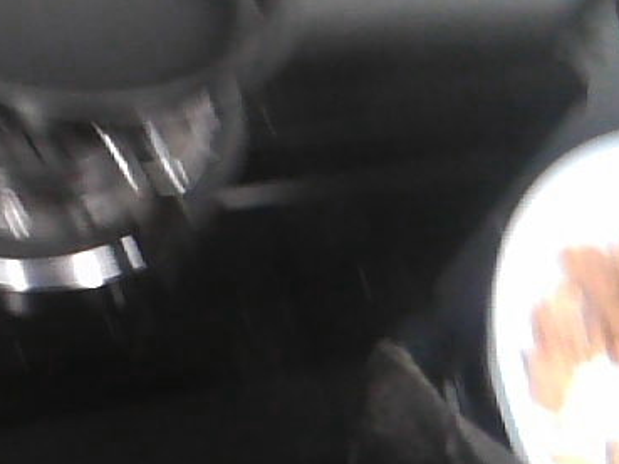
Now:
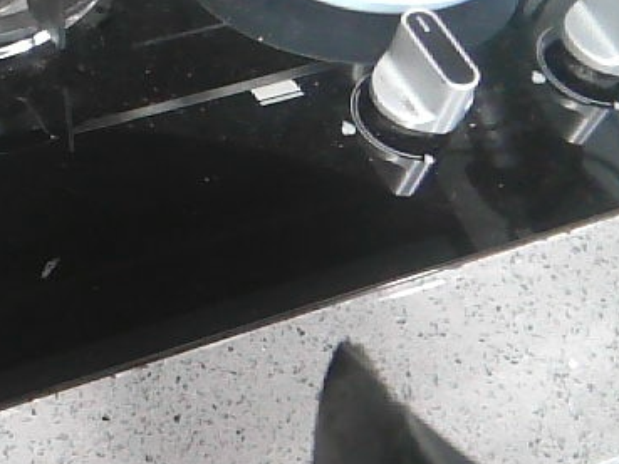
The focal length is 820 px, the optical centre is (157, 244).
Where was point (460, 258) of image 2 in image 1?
out of view
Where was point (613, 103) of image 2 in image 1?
out of view
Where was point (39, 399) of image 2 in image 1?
out of view
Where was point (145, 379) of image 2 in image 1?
out of view
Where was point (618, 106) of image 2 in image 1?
out of view
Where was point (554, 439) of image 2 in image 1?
out of view
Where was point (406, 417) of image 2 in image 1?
on the gripper
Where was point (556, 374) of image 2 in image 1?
out of view
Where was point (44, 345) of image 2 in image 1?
out of view
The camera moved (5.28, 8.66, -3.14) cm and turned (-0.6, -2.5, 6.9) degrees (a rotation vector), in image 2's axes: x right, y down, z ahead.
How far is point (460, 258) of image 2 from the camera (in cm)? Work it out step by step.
Match in image 1: out of view, so can't triangulate
Depth: about 32.1 cm
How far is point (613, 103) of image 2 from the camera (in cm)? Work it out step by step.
Match in image 1: out of view, so can't triangulate
Depth: about 36.4 cm
